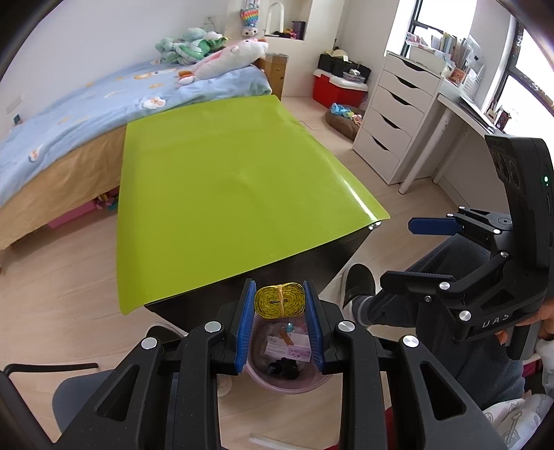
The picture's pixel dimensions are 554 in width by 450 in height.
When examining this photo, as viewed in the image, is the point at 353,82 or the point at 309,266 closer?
the point at 309,266

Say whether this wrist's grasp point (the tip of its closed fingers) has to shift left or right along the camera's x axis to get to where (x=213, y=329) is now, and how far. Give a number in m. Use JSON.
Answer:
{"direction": "left", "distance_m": 0.026}

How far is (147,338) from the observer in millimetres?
66

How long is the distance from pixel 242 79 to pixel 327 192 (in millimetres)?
561

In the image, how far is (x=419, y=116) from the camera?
2.362 feet

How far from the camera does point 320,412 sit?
446mm

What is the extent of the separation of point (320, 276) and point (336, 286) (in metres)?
0.26

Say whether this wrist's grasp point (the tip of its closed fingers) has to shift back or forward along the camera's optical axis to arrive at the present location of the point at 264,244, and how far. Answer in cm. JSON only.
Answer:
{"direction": "forward", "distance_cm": 16.6}

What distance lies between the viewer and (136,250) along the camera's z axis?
26.1cm

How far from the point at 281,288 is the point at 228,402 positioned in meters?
0.55

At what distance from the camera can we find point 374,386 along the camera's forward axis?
47 millimetres

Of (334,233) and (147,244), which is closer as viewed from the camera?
(147,244)

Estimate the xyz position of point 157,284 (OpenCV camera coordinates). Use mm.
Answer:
(-159, 65, 239)

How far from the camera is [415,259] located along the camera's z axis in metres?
0.81

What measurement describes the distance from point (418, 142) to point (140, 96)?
124.1cm

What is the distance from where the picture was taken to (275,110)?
0.56 m

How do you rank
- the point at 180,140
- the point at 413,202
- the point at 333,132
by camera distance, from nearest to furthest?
the point at 180,140, the point at 413,202, the point at 333,132

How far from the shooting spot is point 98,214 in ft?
2.35

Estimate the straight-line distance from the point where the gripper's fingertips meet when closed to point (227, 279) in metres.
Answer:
0.15

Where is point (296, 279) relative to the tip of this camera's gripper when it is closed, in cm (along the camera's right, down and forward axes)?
(3.2, 4.9, 26.6)

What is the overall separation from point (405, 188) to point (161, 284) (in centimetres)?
119.5

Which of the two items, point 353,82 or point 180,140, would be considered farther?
point 353,82

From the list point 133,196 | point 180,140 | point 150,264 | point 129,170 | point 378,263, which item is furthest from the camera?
point 378,263

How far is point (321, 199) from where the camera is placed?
1.196ft

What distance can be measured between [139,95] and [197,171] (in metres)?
0.61

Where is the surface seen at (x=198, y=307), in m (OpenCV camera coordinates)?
(-0.126, 0.114, 0.301)

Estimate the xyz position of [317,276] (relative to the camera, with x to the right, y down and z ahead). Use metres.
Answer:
(0.083, 0.093, 0.458)
